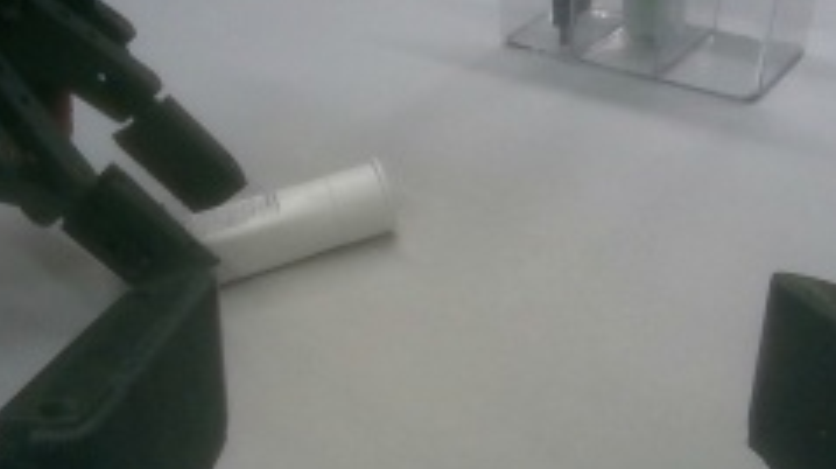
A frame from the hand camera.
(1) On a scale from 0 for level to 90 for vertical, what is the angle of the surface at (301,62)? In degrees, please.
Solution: 0°
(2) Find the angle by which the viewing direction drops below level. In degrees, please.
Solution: 38°
